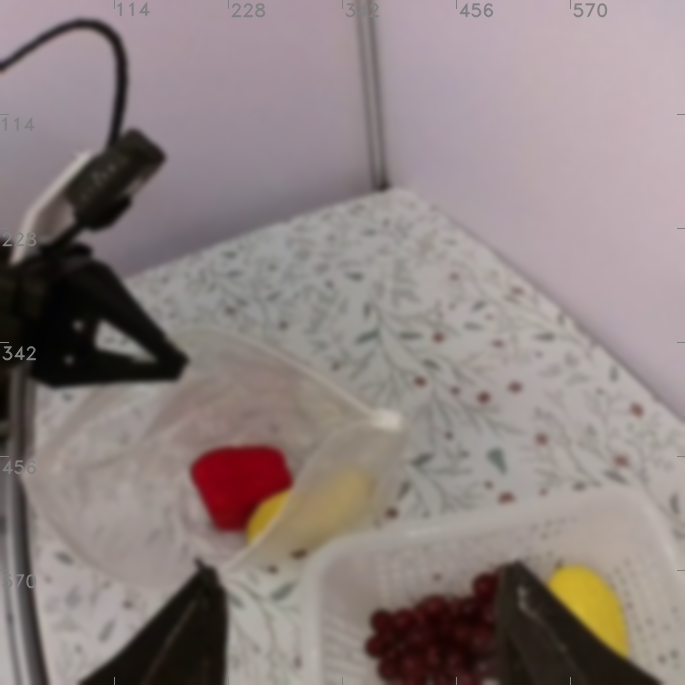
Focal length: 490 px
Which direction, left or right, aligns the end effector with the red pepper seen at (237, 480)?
left
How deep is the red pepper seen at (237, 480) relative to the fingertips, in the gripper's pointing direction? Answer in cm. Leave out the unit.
24.9
